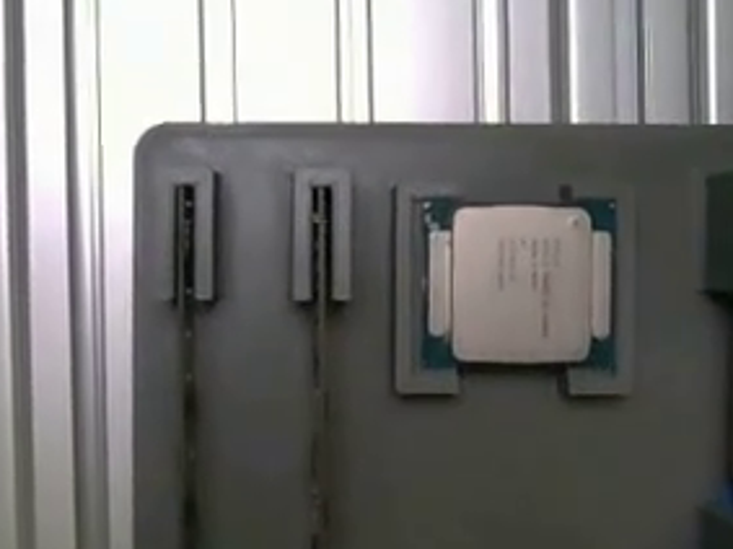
What's the range from the camera to the ram at column 317, row 425, in inches? Format: JSON

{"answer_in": 11.3}

Work out how far the grey holder at column 506, row 529 is from the camera's viewpoint. Give it in inches. Format: JSON

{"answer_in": 11.6}

Give an estimate of the distance between the surface at column 604, row 293 and the grey holder at column 506, row 529. Give it in inches. Format: JSON

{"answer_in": 2.8}

Estimate depth: the surface at column 677, row 45. Give it in inches. Format: JSON

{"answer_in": 12.1}

For this image, determine the depth of the surface at column 472, row 84. Give it in inches. Format: JSON

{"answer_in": 11.8}

